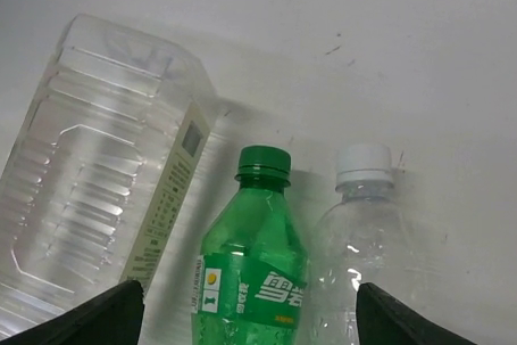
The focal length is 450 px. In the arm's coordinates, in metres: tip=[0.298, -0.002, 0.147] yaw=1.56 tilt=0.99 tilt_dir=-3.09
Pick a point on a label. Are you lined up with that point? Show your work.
Label: pixel (235, 286)
Going straight down, the gripper lands at: (268, 291)
Gap right in the picture: about -0.017 m
Gap up in the picture: about 0.003 m
Picture right, in the arm's axes = (cos(yaw), sin(yaw)) = (cos(1.56), sin(1.56)) = (0.011, 1.000)
Picture up, in the arm's axes = (-sin(yaw), cos(yaw)) = (-1.000, 0.011)
Move = gap right * picture right + gap up * picture up = -0.017 * (0.011, 1.000) + 0.003 * (-1.000, 0.011) = (-0.003, -0.017) m
Goal = tip + move = (0.298, -0.002) + (-0.003, -0.017) = (0.295, -0.019) m
Length of the move = sqrt((-0.003)^2 + (-0.017)^2) = 0.017 m
Lined up (within 0.02 m)? 0.017 < 0.02, so yes
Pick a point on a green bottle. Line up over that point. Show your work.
Green bottle: pixel (252, 260)
Going straight down, the gripper lands at: (268, 291)
Gap right in the picture: about -0.008 m
Gap up in the picture: about 0.016 m
Picture right, in the arm's axes = (cos(yaw), sin(yaw)) = (cos(1.56), sin(1.56)) = (0.011, 1.000)
Picture up, in the arm's axes = (-sin(yaw), cos(yaw)) = (-1.000, 0.011)
Move = gap right * picture right + gap up * picture up = -0.008 * (0.011, 1.000) + 0.016 * (-1.000, 0.011) = (-0.016, -0.008) m
Goal = tip + move = (0.298, -0.002) + (-0.016, -0.008) = (0.282, -0.010) m
Length of the move = sqrt((-0.016)^2 + (-0.008)^2) = 0.018 m
Already lined up (within 0.02 m)? 0.018 < 0.02, so yes
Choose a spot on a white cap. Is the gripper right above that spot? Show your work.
White cap: pixel (364, 161)
Going straight down, the gripper lands at: (268, 291)
Gap right in the picture: about 0.050 m
Gap up in the picture: about 0.070 m
Picture right, in the arm's axes = (cos(yaw), sin(yaw)) = (cos(1.56), sin(1.56)) = (0.011, 1.000)
Picture up, in the arm's axes = (-sin(yaw), cos(yaw)) = (-1.000, 0.011)
Move = gap right * picture right + gap up * picture up = 0.050 * (0.011, 1.000) + 0.070 * (-1.000, 0.011) = (-0.069, 0.051) m
Goal = tip + move = (0.298, -0.002) + (-0.069, 0.051) = (0.229, 0.049) m
Length of the move = sqrt((-0.069)^2 + 0.051^2) = 0.086 m
Lined up (within 0.02 m)? 0.086 >= 0.02, so no
